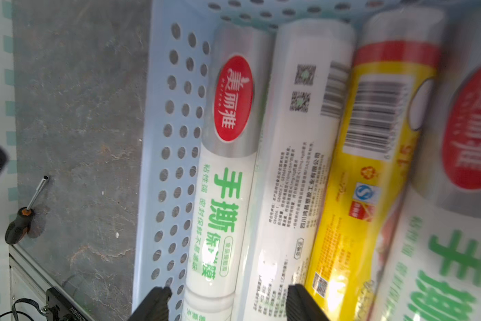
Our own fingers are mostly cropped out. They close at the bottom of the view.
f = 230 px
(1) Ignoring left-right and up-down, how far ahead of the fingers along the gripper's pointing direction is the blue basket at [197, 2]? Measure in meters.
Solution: I'd say 0.118 m.
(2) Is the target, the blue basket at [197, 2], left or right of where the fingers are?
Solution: Looks like left.
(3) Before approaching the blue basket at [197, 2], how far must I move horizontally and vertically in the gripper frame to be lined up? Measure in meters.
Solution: It's 0.020 m to the left and 0.114 m up in the gripper's frame.
